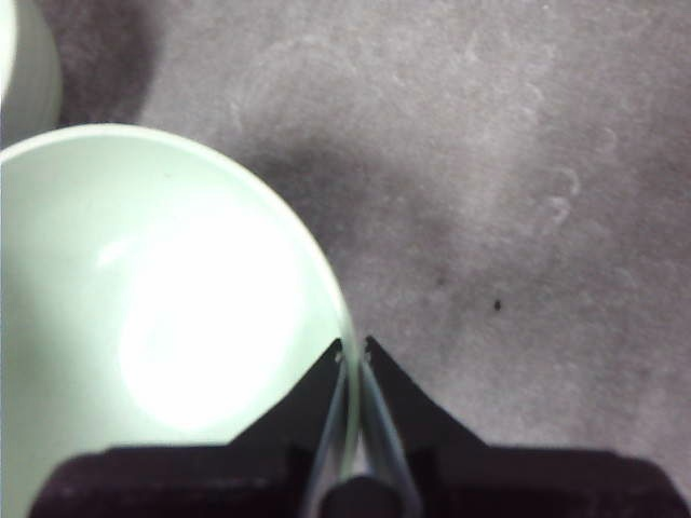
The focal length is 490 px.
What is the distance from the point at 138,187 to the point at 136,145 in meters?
0.020

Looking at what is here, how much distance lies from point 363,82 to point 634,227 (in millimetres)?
129

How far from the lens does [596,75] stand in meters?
0.203

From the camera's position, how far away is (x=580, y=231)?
0.195 m

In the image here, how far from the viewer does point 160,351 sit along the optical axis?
177mm

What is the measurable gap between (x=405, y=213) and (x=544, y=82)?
80 millimetres

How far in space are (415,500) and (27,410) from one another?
0.482 ft

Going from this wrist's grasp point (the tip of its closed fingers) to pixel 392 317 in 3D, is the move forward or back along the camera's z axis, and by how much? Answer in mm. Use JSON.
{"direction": "forward", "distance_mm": 71}

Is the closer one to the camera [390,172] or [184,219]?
[184,219]

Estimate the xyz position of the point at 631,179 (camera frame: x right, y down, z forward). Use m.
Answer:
(0.110, -0.031, 0.195)

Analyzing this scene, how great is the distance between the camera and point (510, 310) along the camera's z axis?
0.197 metres

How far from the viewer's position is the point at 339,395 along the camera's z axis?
100mm

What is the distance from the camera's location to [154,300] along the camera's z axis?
0.580 ft

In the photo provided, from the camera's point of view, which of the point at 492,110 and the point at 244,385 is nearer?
the point at 244,385

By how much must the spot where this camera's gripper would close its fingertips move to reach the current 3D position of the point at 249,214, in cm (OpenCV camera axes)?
(-3.4, -4.0, 2.4)

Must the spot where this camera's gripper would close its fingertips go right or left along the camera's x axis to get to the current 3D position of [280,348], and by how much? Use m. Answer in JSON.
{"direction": "left", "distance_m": 0.026}

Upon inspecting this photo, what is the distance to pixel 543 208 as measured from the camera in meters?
0.199

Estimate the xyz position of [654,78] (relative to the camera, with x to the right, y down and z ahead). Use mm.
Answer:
(122, -73, 198)

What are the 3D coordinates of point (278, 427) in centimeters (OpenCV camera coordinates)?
(-1.3, 3.0, 8.5)

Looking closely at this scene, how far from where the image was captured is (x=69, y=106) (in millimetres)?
246

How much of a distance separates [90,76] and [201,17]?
0.210ft

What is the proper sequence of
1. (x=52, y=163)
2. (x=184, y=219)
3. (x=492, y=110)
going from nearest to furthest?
(x=52, y=163) < (x=184, y=219) < (x=492, y=110)

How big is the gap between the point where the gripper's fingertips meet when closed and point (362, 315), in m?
0.073

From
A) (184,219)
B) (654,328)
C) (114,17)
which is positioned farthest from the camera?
(114,17)

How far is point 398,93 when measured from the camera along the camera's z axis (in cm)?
21.8

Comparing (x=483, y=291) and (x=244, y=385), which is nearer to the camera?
(x=244, y=385)

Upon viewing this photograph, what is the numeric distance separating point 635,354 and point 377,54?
0.544 ft
